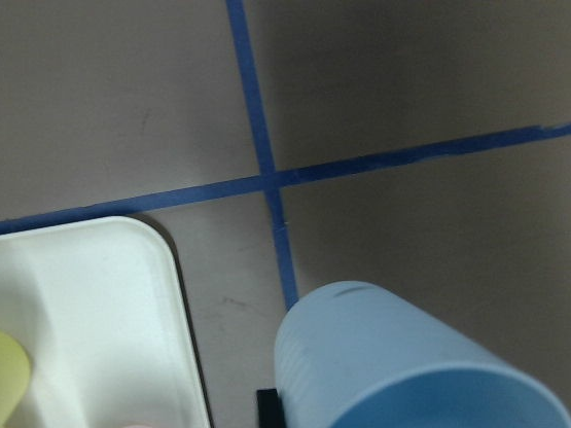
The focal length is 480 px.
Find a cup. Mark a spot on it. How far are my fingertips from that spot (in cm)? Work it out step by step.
Where the fingertips would meet: at (282, 419), depth: about 16.0 cm
Cup: at (373, 375), depth: about 12.5 cm
Forward = object depth - fingertip depth = 12.5 - 16.0 = -3.5 cm
Right of the fingertips: about 2.1 cm
Down from the fingertips: about -2.5 cm
Distance = sqrt(forward^2 + right^2 + down^2) = sqrt((-3.5)^2 + 2.1^2 + (-2.5)^2) = 4.8 cm
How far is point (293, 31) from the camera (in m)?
0.290
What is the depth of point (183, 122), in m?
0.299
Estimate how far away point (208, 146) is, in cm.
30.2
